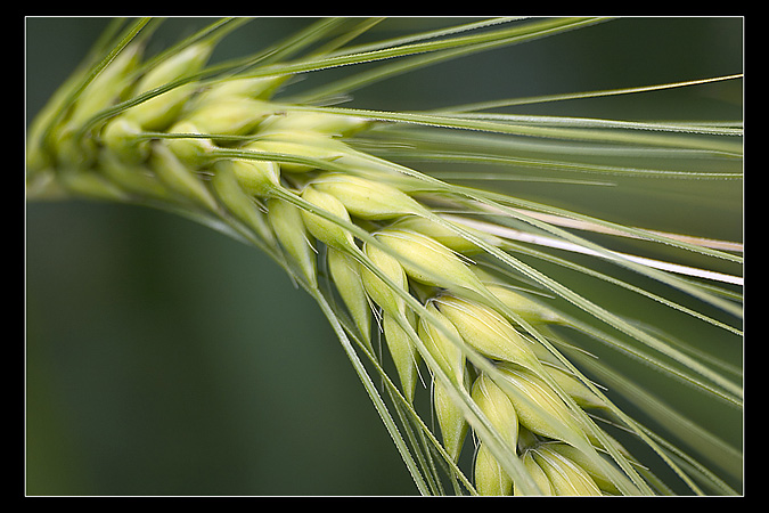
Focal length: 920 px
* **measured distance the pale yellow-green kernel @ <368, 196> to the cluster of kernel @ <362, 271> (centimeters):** 0.6
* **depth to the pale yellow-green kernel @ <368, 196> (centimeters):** 7.7
